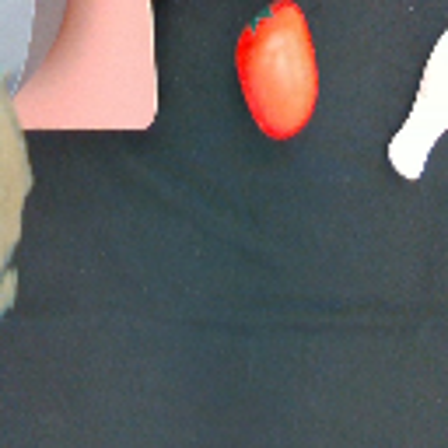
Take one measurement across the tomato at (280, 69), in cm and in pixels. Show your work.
Actual span ≈ 5.6 cm
Opposite edges: (239, 80), (317, 61)
Span in the image = √((317 − 239)² + (80 − 61)²) = 80 px
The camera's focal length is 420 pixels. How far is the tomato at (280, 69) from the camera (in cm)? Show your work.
Distance from the camera = focal length × actual span ÷ span in the image = 420 × 5.6 ÷ 80 = 29.4 cm
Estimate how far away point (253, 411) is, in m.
0.400
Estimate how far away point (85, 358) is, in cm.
37.8
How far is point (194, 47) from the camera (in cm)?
31.5
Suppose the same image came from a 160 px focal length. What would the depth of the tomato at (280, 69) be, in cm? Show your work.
Distance from the camera = focal length × actual span ÷ span in the image = 160 × 5.6 ÷ 80 = 11.2 cm
